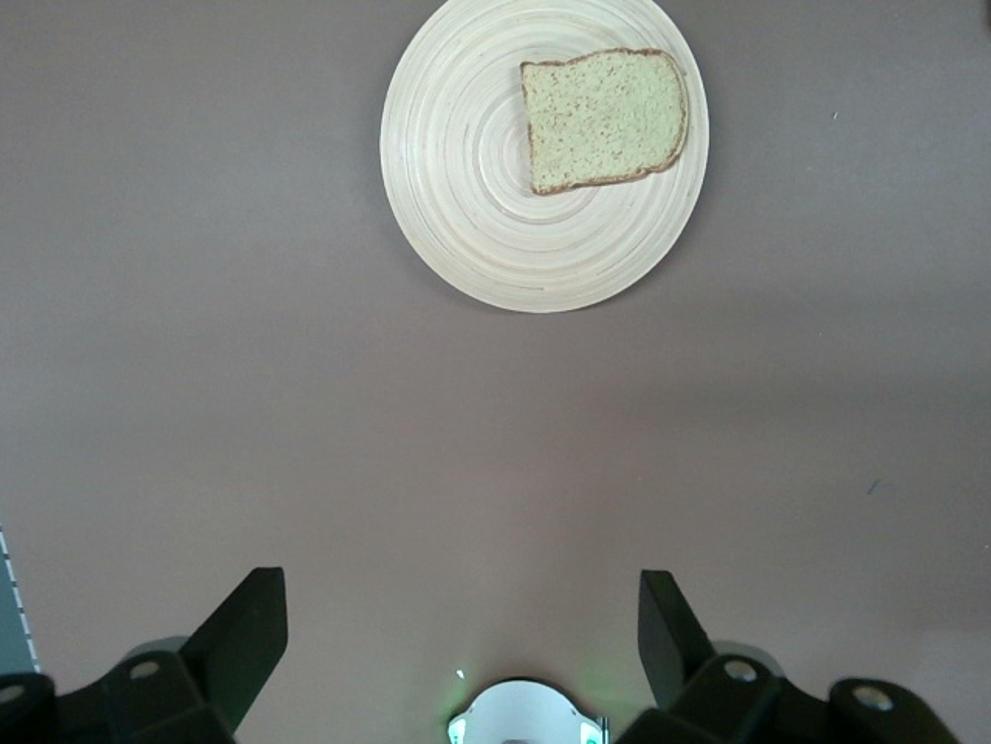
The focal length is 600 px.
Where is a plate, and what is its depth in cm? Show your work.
Pixel: (524, 251)
Edge pixels: (381, 156), (706, 156)
Size in pixels = 706 - 381 = 325 px
True size ≈ 30.9 cm
Distance = focal length · true size / size in pixels = 600 · 30.9 / 325 = 57.0 cm
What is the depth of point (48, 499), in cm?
73.9
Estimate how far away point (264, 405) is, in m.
0.68
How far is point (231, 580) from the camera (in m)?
0.74
